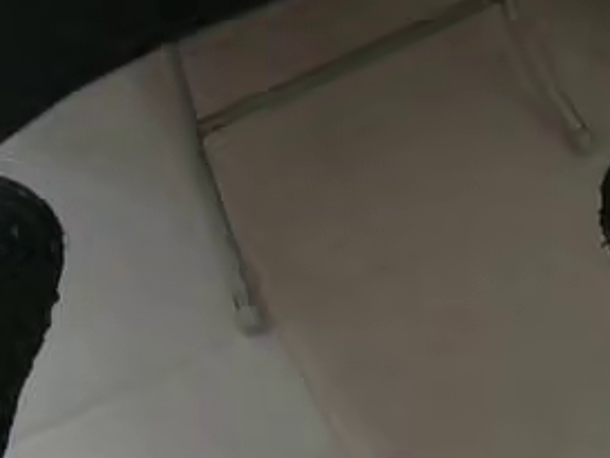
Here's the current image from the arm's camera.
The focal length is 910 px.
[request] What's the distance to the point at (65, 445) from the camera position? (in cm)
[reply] It's about 87.8 cm away.
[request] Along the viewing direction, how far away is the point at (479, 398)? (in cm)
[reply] It's about 90.0 cm away.
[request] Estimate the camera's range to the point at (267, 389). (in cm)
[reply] Close to 90.7 cm.
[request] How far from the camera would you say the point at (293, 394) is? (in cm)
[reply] That's 90.4 cm.
